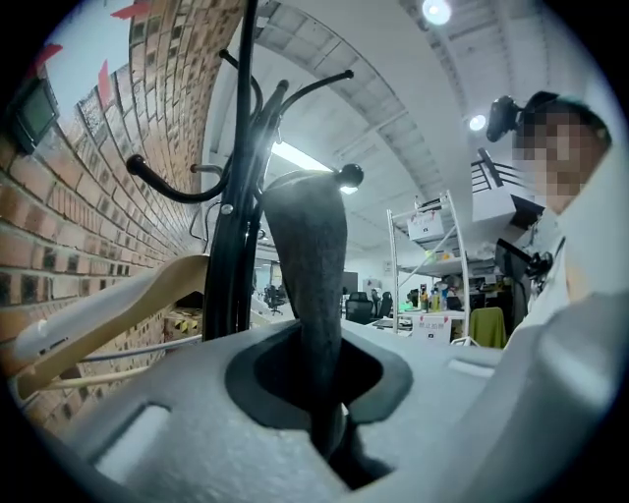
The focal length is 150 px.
does the point at <389, 142> sit closer to the lens than the point at <435, 312> does
Answer in JSON. Answer: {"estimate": false}
the point at <314, 156> further from lens than the point at <342, 137>
Answer in JSON. Answer: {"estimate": true}
Quick one: depth of the point at <300, 154> (meters)? Answer in JSON. Answer: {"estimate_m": 1.29}
Say whether the point at <333, 142> is located less than 0.8 meters from the camera that shot this. Answer in JSON. Answer: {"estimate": false}
